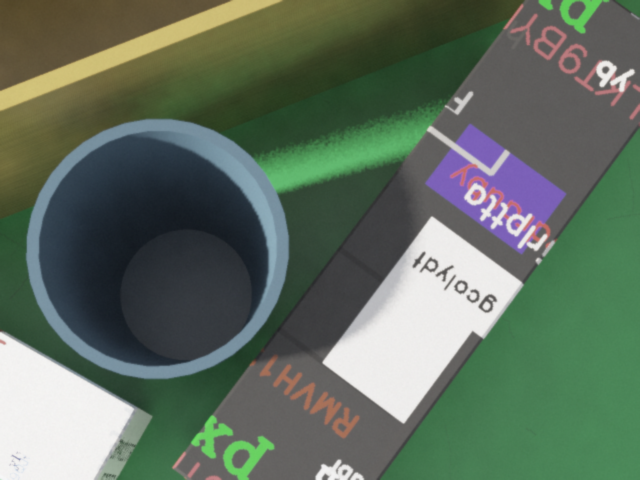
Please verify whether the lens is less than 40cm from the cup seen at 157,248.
Nope
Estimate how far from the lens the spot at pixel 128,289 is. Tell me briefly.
57.1cm.
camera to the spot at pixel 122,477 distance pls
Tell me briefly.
Roughly 56.7cm.
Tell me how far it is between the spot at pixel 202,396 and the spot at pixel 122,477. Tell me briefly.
I'd say 3.4cm.
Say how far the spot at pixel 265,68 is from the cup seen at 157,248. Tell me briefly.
Approximately 7.7cm.
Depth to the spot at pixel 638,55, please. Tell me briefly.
The camera is 49.3cm from the spot at pixel 638,55.
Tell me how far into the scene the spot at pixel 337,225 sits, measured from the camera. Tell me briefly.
Roughly 57.8cm from the viewpoint.
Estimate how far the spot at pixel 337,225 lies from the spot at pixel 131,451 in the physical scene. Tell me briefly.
My estimate is 9.3cm.
